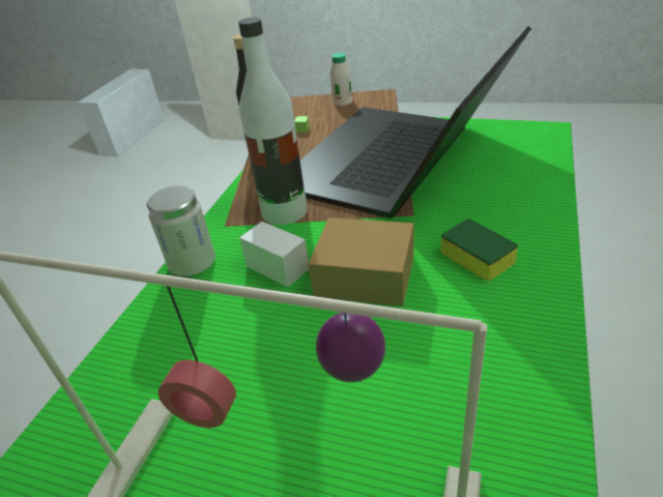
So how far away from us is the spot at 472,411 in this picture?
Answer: roughly 29.8 centimetres
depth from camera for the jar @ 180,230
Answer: roughly 70.8 centimetres
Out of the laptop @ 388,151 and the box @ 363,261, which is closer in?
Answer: the box
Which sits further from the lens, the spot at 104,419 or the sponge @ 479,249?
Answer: the sponge @ 479,249
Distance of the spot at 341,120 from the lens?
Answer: roughly 112.4 centimetres
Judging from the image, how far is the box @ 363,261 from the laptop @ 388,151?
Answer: roughly 37.1 centimetres
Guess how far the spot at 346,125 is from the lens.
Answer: roughly 107.4 centimetres
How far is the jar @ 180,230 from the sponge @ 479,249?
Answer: roughly 39.8 centimetres
